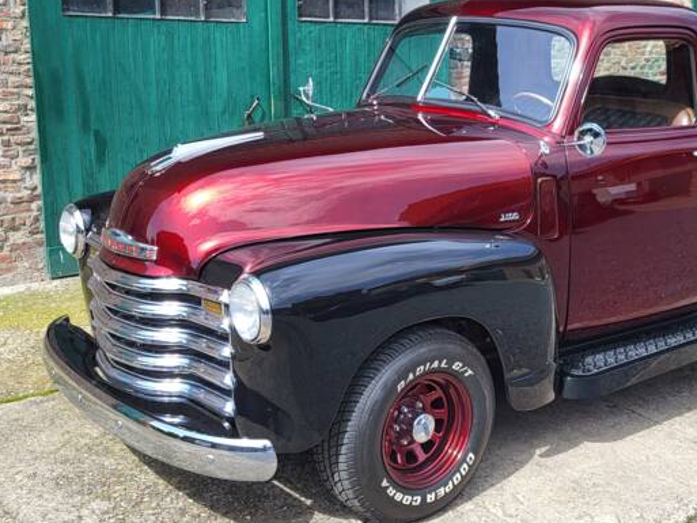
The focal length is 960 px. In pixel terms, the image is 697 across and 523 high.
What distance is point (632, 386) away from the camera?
4.71 m

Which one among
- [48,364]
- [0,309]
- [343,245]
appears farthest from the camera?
[0,309]

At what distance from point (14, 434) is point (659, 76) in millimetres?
3333

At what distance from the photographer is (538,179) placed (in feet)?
12.2

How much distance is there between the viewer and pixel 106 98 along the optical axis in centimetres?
699

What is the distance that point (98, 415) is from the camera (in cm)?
337

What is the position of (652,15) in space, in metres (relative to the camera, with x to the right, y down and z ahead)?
(1.36, -1.10, 4.14)

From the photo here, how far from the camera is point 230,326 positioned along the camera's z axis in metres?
3.08

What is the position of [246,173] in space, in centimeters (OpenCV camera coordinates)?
(-34, -30, 336)

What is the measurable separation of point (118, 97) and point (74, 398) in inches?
155

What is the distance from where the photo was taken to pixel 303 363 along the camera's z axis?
3042 millimetres

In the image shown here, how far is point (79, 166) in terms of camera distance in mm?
6986

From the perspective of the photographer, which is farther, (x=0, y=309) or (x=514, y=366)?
(x=0, y=309)

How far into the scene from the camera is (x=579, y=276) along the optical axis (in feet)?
12.8

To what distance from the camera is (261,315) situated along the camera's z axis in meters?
2.95

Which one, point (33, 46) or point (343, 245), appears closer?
point (343, 245)

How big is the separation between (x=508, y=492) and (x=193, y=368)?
1.31m

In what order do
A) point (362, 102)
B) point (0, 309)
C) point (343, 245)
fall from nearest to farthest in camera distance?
point (343, 245) < point (362, 102) < point (0, 309)

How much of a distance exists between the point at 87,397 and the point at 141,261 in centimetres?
50

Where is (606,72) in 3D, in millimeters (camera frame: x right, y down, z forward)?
(1142, -839, 4130)

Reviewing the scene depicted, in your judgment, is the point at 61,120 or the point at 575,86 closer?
the point at 575,86

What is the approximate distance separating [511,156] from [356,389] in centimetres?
114

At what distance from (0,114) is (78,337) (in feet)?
10.8
